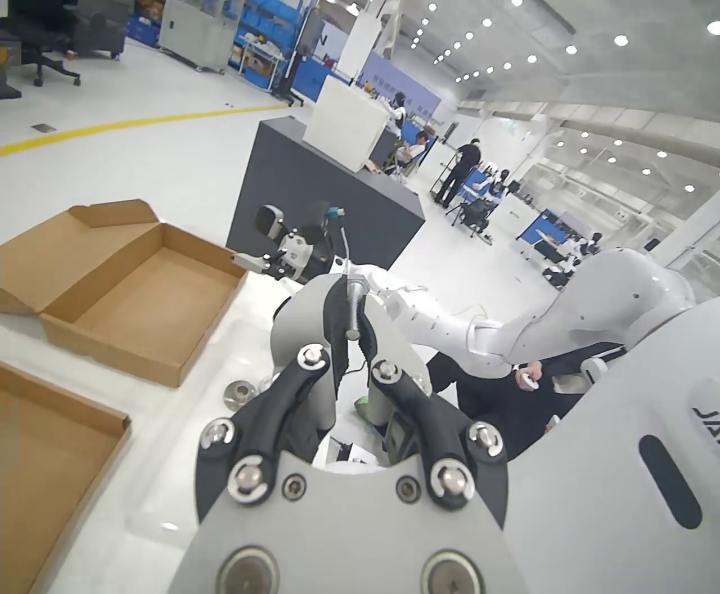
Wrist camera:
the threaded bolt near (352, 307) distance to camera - 0.13 meters
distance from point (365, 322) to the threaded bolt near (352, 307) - 0.02 meters
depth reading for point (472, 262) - 4.32 meters
